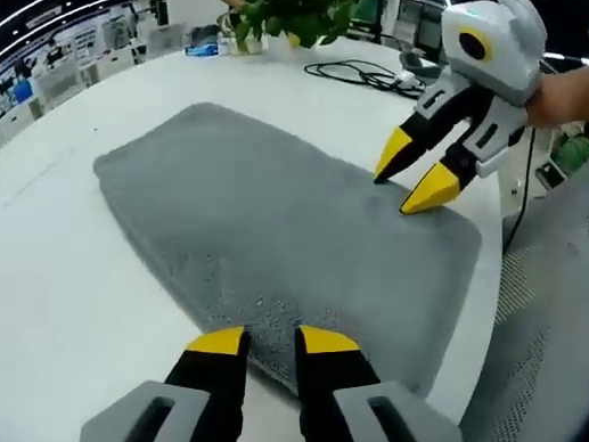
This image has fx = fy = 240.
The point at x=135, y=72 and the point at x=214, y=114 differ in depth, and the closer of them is the point at x=214, y=114.
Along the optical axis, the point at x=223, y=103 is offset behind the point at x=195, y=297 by 215 mm.
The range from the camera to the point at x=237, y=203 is 185 mm.
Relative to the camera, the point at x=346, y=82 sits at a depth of 466 mm.
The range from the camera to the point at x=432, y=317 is 135 mm.
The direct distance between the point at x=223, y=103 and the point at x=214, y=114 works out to 86 mm.
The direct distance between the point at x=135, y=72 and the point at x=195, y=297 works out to 905 mm.
